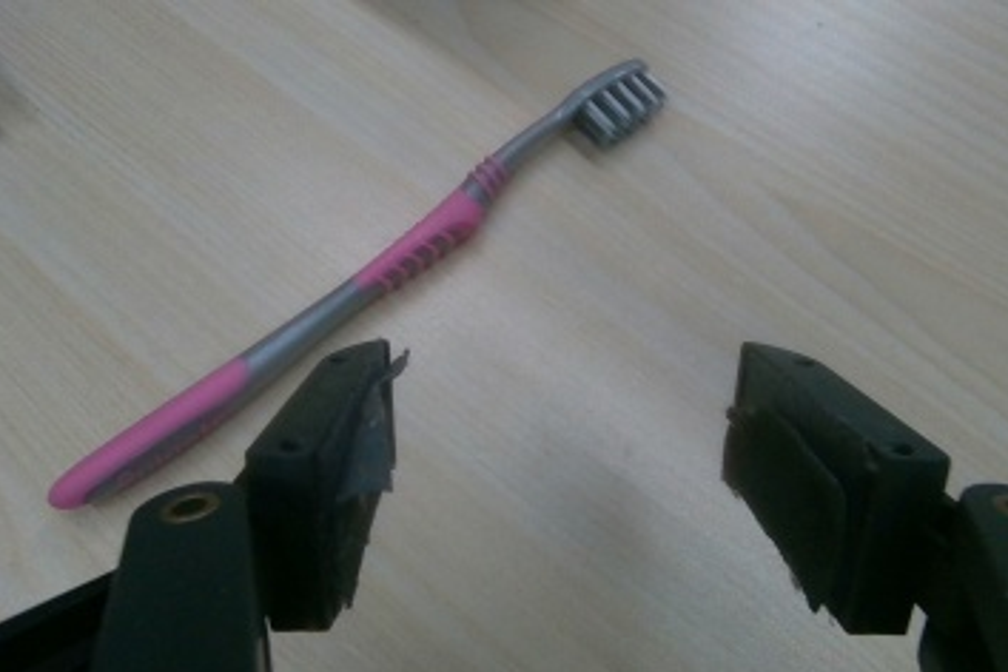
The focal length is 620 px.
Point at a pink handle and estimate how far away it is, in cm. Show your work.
Location: (186, 420)
Endpoints: (140, 422), (166, 460)
Apparent span = sqrt((166 - 140)^2 + (460 - 422)^2) = 46 px
Real span ≈ 1.0 cm
Depth = focal length * real span / apparent span = 620 * 1.0 / 46 = 13.5 cm
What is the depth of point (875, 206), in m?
0.177
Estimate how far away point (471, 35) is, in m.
0.194
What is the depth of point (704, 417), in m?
0.155
